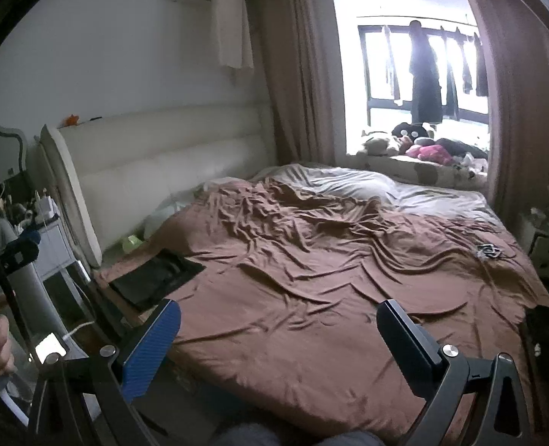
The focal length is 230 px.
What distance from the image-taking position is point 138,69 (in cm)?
95.2

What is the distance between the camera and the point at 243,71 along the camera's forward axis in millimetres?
1617

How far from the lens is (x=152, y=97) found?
1.064 m

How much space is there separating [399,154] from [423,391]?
73.72 inches

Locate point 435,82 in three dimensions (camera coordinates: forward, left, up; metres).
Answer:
(1.408, -1.292, 1.179)

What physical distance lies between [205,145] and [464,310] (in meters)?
1.476

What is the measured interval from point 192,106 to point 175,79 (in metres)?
0.216

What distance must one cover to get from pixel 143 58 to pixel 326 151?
138.9 cm

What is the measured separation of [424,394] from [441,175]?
1744 mm

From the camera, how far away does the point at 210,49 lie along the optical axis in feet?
4.301

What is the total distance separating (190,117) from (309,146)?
2.866 feet

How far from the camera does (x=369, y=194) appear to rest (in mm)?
1096

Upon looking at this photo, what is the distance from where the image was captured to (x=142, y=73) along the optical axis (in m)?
0.976

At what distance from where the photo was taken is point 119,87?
89.1cm

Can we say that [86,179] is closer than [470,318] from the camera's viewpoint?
No

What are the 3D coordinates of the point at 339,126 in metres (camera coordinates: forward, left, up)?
(1.637, -0.468, 0.709)

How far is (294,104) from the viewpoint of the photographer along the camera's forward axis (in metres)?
1.644

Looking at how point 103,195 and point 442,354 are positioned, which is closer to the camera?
point 442,354

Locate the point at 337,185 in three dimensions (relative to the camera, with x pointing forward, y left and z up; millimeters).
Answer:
(1200, -317, 194)

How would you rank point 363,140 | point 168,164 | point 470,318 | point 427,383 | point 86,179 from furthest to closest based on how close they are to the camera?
point 363,140 > point 168,164 > point 86,179 > point 470,318 > point 427,383

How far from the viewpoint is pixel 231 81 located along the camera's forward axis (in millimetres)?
1541

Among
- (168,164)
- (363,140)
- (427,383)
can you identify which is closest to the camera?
(427,383)

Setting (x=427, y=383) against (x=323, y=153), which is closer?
(x=427, y=383)
